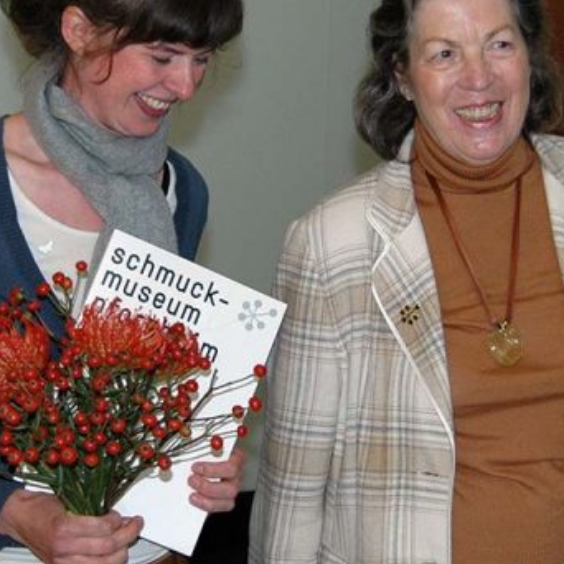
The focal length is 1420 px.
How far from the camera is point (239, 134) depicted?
191 inches

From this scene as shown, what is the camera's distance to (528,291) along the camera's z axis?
82.3 inches

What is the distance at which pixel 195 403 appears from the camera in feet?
5.87

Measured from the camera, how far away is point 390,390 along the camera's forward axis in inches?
79.3

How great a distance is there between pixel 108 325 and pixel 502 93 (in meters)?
0.79

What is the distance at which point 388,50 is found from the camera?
220 centimetres

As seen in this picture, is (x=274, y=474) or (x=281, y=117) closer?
(x=274, y=474)

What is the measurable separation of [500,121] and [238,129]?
281cm

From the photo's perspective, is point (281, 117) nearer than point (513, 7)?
No

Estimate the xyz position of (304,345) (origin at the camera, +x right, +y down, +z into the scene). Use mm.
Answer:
(32, 90, 2031)

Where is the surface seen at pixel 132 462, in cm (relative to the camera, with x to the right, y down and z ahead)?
(-17, 21, 162)

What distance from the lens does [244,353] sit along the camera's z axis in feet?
5.98

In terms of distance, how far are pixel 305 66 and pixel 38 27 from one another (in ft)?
10.1

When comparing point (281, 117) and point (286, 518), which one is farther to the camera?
point (281, 117)

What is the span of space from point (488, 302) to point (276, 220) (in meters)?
2.93

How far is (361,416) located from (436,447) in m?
0.12

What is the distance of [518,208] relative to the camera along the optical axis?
7.06ft

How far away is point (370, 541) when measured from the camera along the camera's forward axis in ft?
6.62

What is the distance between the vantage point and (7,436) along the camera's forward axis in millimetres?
1523

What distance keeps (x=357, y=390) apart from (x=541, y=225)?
38 cm

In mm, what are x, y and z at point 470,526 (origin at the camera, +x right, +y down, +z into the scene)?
(263, 340, 1993)
